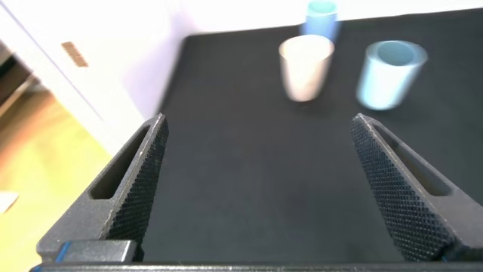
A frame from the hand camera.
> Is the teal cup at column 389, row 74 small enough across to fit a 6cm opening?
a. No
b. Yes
a. No
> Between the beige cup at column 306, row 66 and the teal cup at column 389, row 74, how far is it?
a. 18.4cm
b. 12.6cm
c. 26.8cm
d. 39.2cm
b. 12.6cm
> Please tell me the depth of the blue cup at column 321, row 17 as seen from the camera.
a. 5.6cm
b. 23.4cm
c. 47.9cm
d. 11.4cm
c. 47.9cm
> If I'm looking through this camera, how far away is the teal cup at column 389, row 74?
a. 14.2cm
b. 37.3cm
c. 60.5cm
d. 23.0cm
b. 37.3cm
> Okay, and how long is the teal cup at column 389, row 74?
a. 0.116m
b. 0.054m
a. 0.116m
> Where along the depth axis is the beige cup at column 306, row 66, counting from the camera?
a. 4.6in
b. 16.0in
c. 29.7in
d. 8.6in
b. 16.0in
